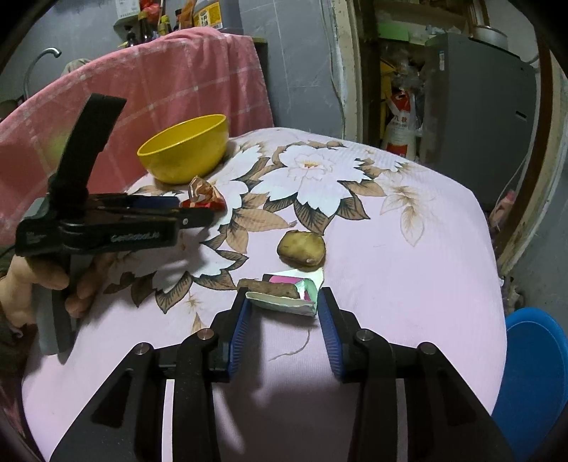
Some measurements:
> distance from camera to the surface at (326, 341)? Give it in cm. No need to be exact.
9 cm from the camera.
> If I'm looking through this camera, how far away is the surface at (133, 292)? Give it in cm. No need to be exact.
14 cm.
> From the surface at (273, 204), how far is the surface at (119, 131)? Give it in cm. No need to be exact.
Roughly 28 cm.
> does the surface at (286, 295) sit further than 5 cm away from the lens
yes
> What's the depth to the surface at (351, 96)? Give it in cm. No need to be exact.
Approximately 49 cm.
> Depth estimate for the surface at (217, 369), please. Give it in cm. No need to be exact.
Roughly 6 cm from the viewpoint.
